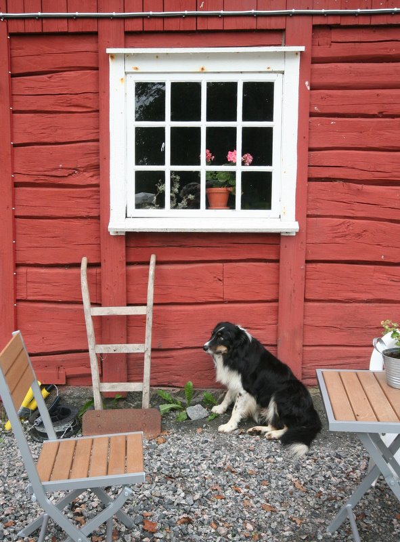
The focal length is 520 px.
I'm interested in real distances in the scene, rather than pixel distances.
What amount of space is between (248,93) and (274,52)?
0.36 m

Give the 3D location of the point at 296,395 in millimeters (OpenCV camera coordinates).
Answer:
(714, 922, 3840)

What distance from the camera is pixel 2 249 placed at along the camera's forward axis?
4234 millimetres

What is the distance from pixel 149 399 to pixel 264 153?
220 cm

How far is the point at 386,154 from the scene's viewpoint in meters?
4.16

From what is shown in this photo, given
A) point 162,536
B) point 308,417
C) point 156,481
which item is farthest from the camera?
point 308,417

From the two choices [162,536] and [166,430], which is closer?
[162,536]

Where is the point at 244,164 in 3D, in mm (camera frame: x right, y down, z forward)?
(369, -875, 4270)

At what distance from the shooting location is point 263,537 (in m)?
2.70

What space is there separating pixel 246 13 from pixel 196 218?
5.31 feet

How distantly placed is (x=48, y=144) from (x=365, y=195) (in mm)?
2607

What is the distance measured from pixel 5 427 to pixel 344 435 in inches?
103

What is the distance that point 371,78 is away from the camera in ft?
13.4

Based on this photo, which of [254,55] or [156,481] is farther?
[254,55]

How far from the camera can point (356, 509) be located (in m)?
2.91

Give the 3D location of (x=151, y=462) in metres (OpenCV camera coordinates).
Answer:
(-0.33, 1.28, 3.45)

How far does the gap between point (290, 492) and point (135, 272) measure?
2.07 m

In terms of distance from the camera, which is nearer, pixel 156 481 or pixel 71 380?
pixel 156 481

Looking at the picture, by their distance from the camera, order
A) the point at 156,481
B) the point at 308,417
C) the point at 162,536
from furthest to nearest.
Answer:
the point at 308,417
the point at 156,481
the point at 162,536

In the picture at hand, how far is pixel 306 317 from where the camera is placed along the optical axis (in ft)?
14.2

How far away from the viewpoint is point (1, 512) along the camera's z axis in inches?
115

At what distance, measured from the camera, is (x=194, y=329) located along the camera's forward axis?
4.36 metres

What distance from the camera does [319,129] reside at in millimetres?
4129
